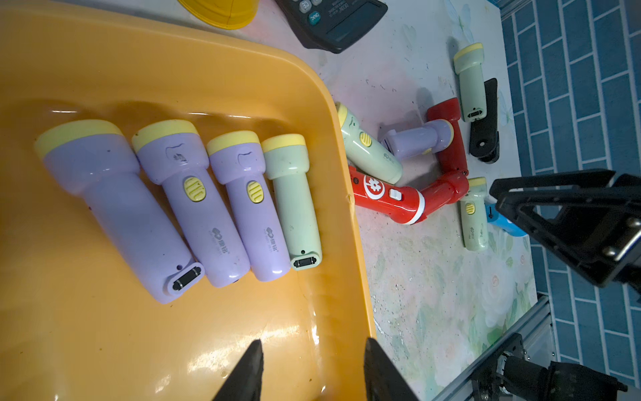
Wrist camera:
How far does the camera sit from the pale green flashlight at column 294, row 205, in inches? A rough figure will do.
About 8 in
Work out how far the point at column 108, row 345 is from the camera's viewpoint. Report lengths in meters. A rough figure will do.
About 0.17 m
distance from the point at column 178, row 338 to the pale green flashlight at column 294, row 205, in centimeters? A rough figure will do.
About 14 cm
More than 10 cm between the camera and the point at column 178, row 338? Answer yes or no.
Yes
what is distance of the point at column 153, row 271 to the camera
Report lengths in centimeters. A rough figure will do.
About 15 cm
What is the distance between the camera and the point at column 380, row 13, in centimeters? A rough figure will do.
About 28 cm
